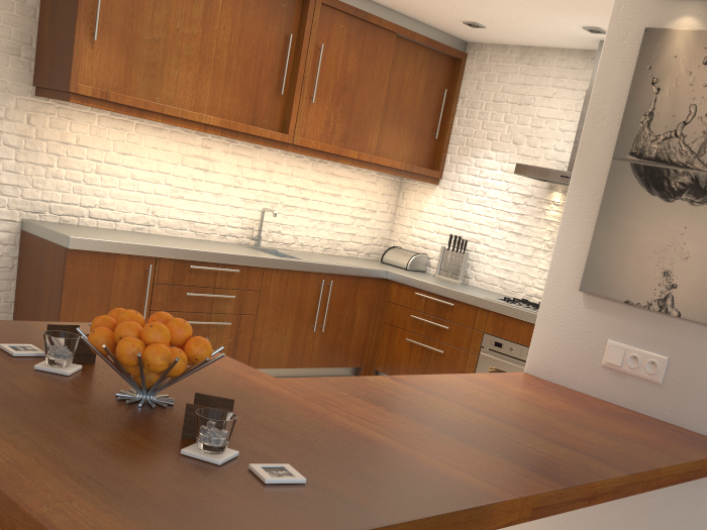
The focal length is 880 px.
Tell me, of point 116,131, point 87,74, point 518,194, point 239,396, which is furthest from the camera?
point 518,194

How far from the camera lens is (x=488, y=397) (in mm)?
3079

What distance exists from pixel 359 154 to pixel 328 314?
1.23m

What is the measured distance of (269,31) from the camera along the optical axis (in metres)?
6.31

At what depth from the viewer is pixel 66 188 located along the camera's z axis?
592 centimetres

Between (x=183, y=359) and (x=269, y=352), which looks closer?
(x=183, y=359)

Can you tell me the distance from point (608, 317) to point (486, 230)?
3890mm

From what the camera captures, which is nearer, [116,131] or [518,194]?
[116,131]

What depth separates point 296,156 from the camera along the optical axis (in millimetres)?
7167

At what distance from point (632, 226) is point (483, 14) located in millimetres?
3398

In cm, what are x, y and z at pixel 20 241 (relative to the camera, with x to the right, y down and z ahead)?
(-208, -13, 575)

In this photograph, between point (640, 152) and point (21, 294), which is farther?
point (21, 294)

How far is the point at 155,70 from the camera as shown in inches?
226

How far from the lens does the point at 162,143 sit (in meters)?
6.34

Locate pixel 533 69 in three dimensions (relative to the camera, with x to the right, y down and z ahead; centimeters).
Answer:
(140, -150, 713)

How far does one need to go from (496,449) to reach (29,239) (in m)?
4.10

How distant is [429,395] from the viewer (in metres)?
2.93

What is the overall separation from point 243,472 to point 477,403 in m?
1.28

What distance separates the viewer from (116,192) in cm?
616

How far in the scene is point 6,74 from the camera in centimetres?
556

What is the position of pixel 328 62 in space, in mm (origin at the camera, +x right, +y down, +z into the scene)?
(-167, -1420, 6660)

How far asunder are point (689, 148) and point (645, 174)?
182 mm

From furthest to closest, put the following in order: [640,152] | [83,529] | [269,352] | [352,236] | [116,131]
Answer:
1. [352,236]
2. [269,352]
3. [116,131]
4. [640,152]
5. [83,529]
